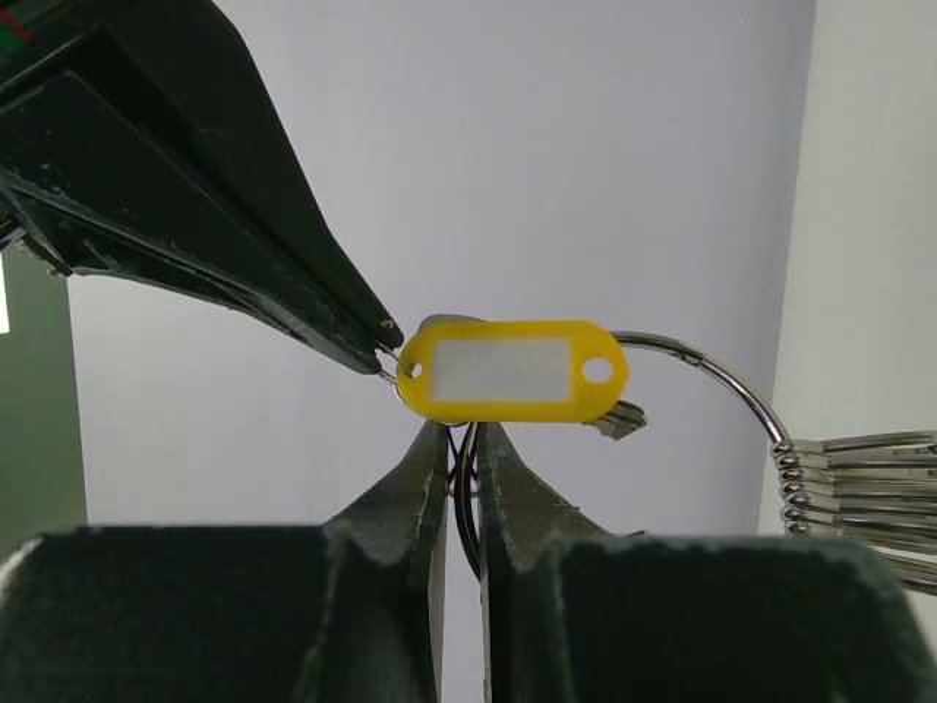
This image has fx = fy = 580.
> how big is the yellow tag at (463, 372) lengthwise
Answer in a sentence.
Judging from the image, the yellow tag at (463, 372) is about 4.7 centimetres long.
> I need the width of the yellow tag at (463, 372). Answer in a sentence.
Edge to edge, the yellow tag at (463, 372) spans 1.9 centimetres.
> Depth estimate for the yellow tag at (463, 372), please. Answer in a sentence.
The yellow tag at (463, 372) has a depth from the camera of 11.4 centimetres.
